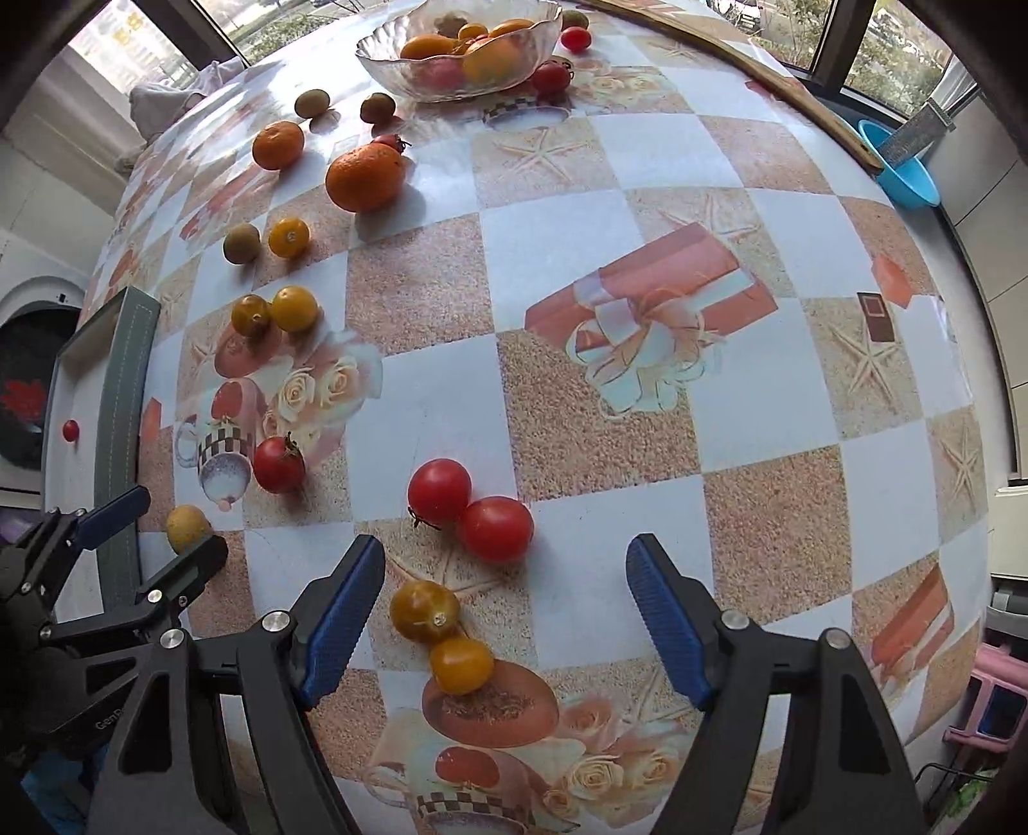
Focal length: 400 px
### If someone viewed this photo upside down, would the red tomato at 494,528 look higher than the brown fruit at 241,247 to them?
Yes.

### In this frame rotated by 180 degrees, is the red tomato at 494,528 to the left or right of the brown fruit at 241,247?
Left.

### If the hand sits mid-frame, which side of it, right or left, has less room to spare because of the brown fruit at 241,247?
Left.

